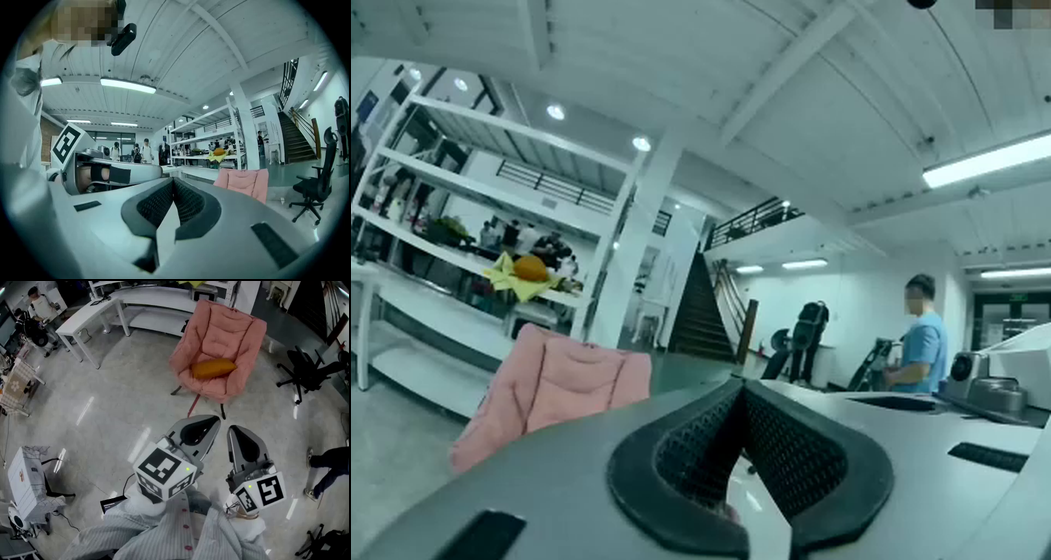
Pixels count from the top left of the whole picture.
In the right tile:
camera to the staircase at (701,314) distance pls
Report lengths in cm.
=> Somewhere near 444.5 centimetres.
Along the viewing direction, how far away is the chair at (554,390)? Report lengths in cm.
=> 93.8 centimetres, roughly.
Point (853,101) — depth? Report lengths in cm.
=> Estimated at 121.9 centimetres.
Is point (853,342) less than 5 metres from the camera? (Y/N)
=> Y.
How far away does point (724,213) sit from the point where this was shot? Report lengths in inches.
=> Point (724,213) sits about 197.7 inches away.
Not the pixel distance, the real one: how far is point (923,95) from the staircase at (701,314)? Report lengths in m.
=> Roughly 4.313 metres in a straight line.
